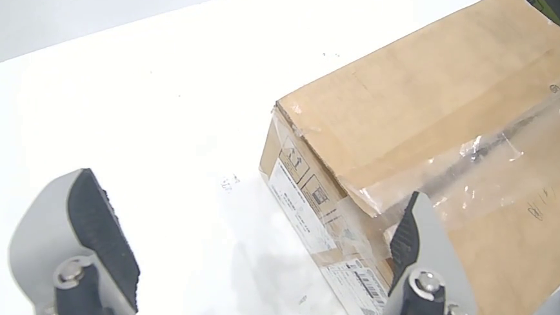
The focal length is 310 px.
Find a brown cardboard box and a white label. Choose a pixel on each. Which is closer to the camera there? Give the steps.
Brown cardboard box: pixel (350, 142), depth ~ 23.5 cm
White label: pixel (315, 230), depth ~ 30.8 cm
Depths: 23.5 < 30.8
Closer: brown cardboard box
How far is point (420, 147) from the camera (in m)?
0.241
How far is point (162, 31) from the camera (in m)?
0.444
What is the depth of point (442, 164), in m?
0.234
